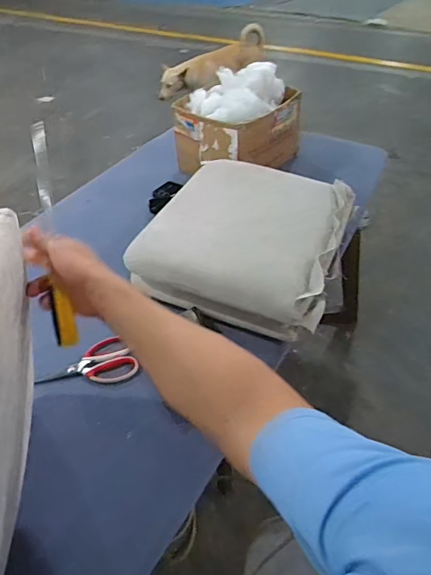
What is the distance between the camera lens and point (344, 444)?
35.2 cm

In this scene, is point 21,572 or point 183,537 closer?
point 21,572

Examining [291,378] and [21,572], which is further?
[291,378]

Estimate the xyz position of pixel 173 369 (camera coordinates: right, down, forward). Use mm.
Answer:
(-44, 86, 469)

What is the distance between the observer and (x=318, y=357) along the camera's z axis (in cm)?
172.3

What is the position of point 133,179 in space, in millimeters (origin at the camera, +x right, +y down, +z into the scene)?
(-275, -363, 1500)

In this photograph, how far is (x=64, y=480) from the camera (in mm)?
664

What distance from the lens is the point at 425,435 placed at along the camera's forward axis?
147.7 cm

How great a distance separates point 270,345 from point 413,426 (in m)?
0.927

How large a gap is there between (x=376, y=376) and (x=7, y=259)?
145.9cm

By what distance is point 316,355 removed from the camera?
1720 mm

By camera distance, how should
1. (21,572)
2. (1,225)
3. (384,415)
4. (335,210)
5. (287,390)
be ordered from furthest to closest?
(384,415) > (335,210) > (21,572) > (1,225) > (287,390)

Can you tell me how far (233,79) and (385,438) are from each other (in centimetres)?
127.3

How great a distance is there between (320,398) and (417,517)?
60.56 inches

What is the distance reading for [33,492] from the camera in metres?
0.645

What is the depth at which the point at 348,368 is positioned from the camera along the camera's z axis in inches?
66.43

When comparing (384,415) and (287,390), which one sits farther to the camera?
(384,415)

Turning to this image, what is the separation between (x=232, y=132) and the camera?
1.121 meters

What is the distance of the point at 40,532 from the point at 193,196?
0.691m

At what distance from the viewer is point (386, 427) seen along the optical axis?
62.39 inches

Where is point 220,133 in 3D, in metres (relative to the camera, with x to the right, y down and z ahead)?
(0.012, -0.393, 1.144)

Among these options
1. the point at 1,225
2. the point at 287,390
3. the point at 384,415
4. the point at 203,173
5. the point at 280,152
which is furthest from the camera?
the point at 384,415

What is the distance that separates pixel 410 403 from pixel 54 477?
1274 mm
